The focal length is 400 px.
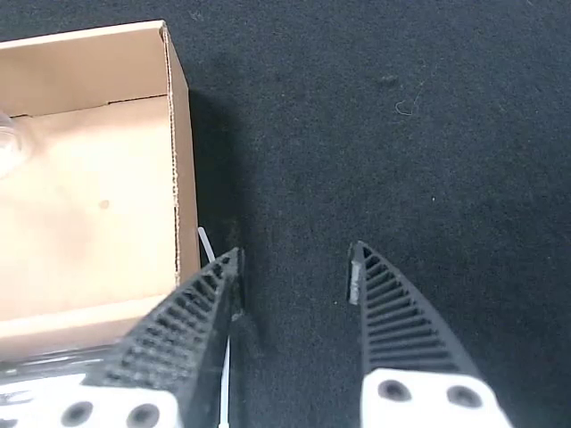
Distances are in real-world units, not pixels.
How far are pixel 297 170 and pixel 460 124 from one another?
0.096 m

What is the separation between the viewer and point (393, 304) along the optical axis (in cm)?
10.1

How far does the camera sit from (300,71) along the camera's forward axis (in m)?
0.252

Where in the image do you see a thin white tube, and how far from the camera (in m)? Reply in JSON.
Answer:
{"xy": [203, 242], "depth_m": 0.203}

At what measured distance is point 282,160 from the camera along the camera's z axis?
0.740 feet

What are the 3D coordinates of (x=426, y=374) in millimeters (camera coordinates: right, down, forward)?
(28, 32, 79)

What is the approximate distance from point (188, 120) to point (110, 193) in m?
0.059

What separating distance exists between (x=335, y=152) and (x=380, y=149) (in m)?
0.025

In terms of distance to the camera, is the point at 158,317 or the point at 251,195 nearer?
the point at 158,317

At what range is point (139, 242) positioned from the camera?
209 mm

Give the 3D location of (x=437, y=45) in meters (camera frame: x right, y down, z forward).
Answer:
(0.098, -0.103, 0.254)

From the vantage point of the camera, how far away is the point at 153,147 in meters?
0.232

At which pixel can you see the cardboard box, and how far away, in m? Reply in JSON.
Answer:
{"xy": [175, 134], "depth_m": 0.183}

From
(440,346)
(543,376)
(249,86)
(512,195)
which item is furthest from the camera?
(249,86)

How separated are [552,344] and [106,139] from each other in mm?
250

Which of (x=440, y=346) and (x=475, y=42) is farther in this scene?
(x=475, y=42)

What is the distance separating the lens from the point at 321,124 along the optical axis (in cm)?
23.4

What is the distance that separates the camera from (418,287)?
0.629 feet

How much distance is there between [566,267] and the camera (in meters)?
0.191
